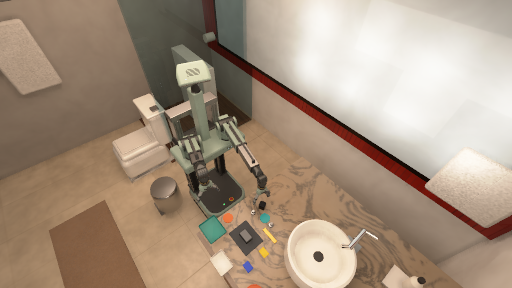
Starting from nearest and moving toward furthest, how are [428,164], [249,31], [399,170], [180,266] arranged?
1. [428,164]
2. [399,170]
3. [180,266]
4. [249,31]

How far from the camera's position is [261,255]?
1.625 metres

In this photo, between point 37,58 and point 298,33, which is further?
point 37,58

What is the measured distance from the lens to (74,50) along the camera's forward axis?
2.675 metres

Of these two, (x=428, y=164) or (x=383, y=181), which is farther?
(x=383, y=181)

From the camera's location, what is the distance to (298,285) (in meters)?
1.495

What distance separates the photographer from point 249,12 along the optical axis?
250.9 centimetres

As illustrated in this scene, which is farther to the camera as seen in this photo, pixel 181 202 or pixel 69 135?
pixel 69 135

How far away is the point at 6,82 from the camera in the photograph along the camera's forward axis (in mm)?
2459

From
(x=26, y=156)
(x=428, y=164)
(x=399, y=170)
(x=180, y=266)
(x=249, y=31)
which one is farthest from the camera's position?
(x=26, y=156)

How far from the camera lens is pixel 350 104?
207.5 cm

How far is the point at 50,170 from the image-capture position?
3.063 meters

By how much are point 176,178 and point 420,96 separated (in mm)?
2663

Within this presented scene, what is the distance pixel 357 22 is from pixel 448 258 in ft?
7.465

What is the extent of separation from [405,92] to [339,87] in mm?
536

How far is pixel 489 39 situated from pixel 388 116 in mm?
728

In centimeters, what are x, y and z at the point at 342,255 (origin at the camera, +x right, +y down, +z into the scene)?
(58.4, 75.2, 160.6)

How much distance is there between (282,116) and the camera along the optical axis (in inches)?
125.37

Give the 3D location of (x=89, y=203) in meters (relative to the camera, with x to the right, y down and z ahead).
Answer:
(-1.938, 0.692, 2.769)

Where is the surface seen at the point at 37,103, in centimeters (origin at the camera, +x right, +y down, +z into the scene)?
(-251.5, -46.6, 273.9)

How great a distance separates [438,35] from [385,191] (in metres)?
1.551

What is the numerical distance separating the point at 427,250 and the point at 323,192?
1386 millimetres

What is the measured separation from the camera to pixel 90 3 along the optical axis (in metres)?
2.528
